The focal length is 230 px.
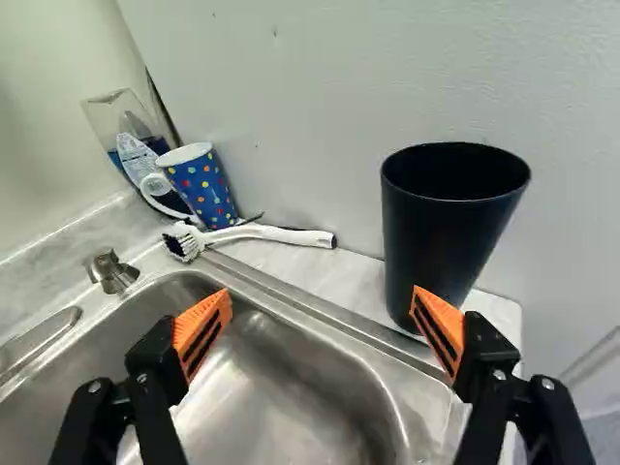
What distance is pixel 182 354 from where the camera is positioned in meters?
0.120

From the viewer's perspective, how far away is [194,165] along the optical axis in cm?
34.7

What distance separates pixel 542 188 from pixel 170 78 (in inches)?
19.02

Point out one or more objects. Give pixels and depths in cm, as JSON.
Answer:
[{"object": "black cup", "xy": [450, 217], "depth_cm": 13.1}]

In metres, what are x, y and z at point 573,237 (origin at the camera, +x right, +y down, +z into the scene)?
(0.211, -0.003, 0.187)

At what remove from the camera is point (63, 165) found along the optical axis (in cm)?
35.4

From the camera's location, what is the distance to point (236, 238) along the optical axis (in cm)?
40.9

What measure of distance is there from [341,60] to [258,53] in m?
0.101

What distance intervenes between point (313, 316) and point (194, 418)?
1.038 feet

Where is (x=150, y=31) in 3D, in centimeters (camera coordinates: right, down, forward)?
(-23.3, -29.1, 30.9)

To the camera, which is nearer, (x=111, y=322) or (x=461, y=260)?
(x=461, y=260)

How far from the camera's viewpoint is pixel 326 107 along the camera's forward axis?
238mm

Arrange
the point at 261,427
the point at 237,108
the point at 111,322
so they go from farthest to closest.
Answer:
the point at 261,427, the point at 111,322, the point at 237,108

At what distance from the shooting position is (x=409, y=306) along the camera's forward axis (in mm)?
210

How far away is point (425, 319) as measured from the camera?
0.515 feet

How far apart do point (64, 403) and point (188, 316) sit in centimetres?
35.2

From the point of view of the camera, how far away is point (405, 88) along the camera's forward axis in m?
0.191

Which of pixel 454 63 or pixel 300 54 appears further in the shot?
pixel 300 54
